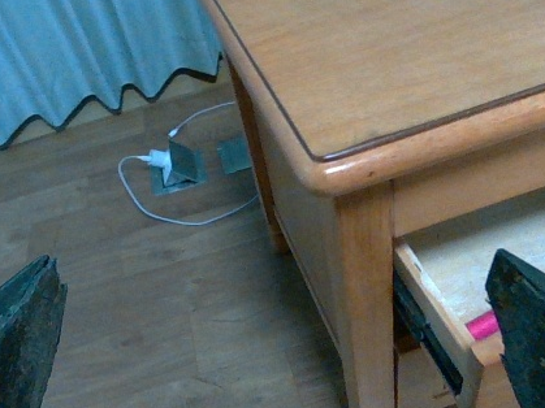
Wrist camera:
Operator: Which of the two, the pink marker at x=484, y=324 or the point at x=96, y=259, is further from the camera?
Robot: the point at x=96, y=259
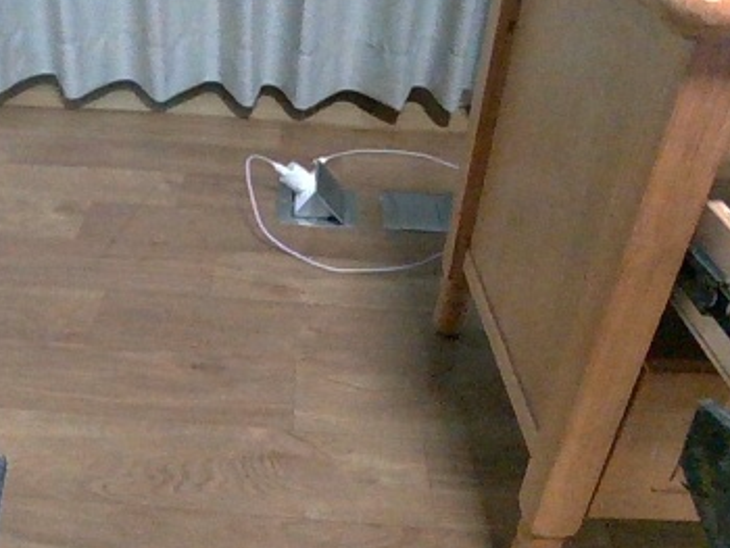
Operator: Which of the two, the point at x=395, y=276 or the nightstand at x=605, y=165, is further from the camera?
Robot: the point at x=395, y=276
